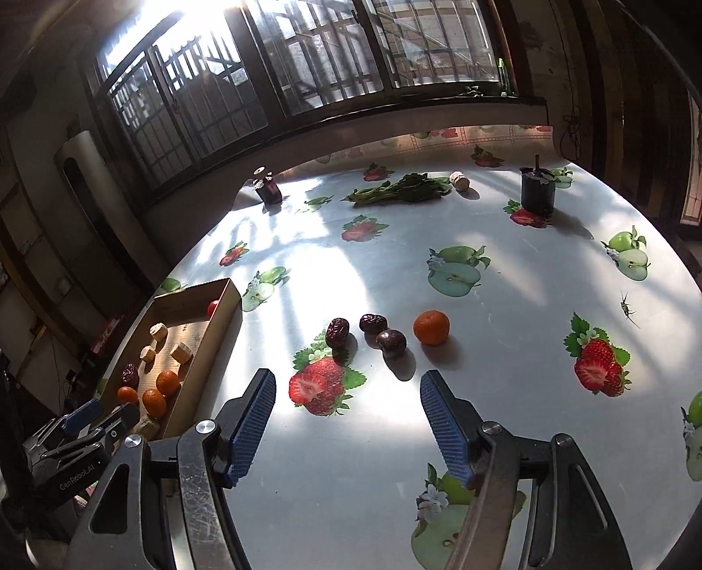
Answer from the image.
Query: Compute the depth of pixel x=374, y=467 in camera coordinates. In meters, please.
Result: Looks like 0.173 m.
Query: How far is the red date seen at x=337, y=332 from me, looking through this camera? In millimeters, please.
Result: It's about 256 mm away.
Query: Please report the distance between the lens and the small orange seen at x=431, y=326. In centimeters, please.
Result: It's roughly 22.2 cm from the lens.
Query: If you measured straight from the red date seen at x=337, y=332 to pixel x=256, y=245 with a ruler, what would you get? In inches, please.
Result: It comes to 12.8 in.
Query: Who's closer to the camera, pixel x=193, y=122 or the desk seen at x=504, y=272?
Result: The desk seen at x=504, y=272 is nearer.
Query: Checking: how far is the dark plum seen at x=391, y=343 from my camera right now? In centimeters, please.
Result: Estimated at 22.8 cm.
